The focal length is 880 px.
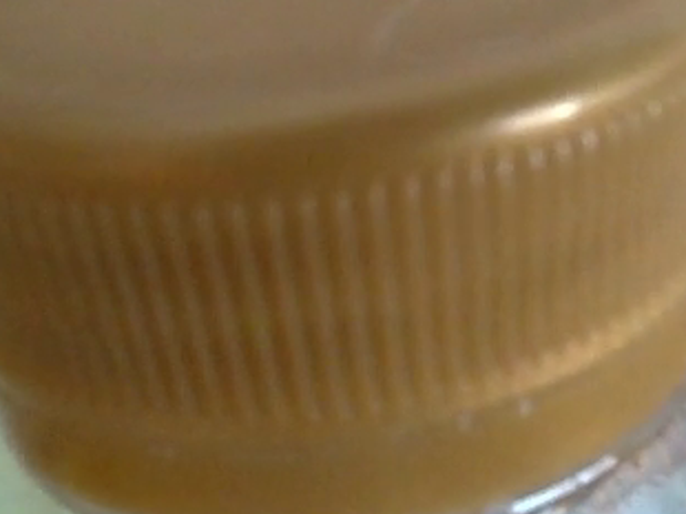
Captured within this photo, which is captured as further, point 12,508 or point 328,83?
point 12,508

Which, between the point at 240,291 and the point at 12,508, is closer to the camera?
the point at 240,291

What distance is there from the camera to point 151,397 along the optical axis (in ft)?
0.223

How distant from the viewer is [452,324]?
65mm

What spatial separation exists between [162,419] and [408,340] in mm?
20

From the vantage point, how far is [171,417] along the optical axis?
0.068 meters

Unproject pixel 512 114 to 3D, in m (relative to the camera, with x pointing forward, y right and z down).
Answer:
(0.062, 0.012, -0.010)

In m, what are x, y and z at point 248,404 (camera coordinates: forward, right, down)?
(0.066, -0.007, 0.011)

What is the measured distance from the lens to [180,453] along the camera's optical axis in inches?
2.74

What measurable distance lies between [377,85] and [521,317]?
21 mm

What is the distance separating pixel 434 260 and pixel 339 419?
14 mm

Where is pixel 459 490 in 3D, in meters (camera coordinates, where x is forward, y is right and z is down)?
(0.070, 0.010, 0.019)

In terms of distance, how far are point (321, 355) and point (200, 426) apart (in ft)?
0.038

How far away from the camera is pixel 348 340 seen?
0.064 m

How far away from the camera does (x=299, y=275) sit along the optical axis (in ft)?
0.202

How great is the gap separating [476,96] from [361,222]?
1.2 cm

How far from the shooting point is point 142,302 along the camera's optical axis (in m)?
0.064

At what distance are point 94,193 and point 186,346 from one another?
1.3cm

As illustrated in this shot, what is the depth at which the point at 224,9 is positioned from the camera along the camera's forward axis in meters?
0.073

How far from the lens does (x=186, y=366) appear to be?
66 mm
